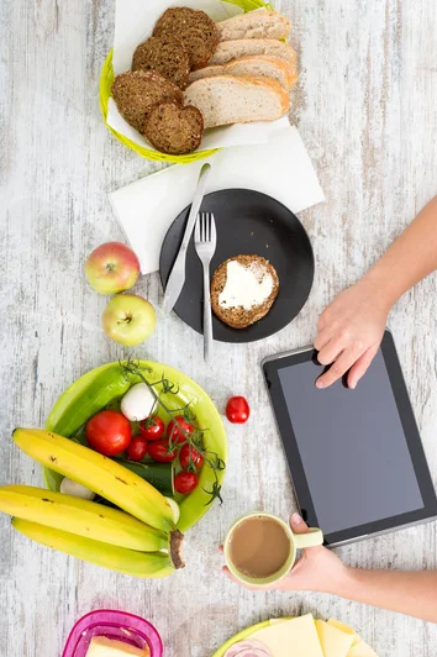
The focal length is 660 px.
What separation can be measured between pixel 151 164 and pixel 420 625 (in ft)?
2.99

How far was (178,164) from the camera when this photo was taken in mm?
1108

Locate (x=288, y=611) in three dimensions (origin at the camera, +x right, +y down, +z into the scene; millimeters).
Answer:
(119, 482, 1122)

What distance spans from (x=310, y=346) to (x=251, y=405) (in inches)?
5.6

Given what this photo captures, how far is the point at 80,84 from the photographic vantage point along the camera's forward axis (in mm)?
1129

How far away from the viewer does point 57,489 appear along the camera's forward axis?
1.07 meters

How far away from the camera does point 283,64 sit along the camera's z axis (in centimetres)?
104

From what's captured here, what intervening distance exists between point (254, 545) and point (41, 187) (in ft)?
2.26

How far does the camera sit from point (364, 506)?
43.3 inches

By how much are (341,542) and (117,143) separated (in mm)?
772

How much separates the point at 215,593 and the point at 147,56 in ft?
2.90

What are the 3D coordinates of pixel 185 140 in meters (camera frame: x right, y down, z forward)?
(-0.05, -0.29, 1.02)

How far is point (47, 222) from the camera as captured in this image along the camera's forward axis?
1.13 m

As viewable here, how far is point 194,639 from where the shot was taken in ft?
3.67

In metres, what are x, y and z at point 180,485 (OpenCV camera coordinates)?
(-0.06, 0.25, 1.06)

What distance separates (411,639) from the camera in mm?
1128

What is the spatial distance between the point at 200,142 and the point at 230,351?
1.14 ft

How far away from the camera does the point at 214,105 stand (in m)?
1.04
